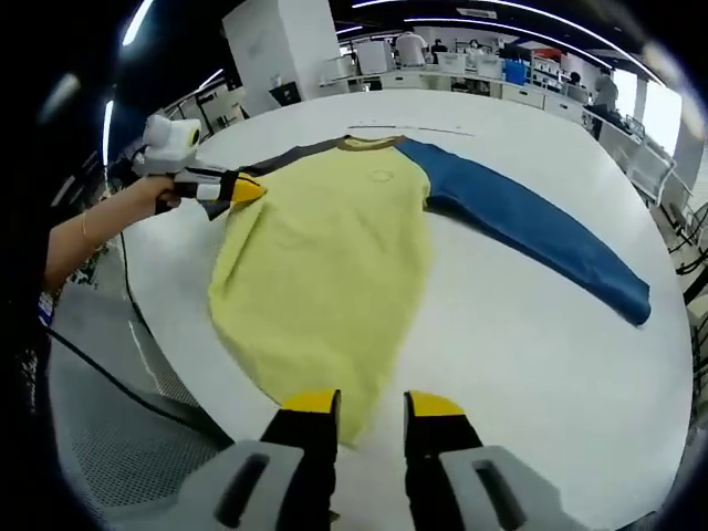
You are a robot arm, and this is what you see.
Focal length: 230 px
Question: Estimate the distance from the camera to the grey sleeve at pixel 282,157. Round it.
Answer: ~0.41 m

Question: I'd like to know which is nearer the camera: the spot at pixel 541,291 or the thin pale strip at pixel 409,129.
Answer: the spot at pixel 541,291

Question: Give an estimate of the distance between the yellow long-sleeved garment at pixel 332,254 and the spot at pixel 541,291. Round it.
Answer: ~0.20 m

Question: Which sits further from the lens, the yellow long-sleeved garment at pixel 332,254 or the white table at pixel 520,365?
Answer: the yellow long-sleeved garment

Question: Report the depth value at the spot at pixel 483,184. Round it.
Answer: ~0.25 m

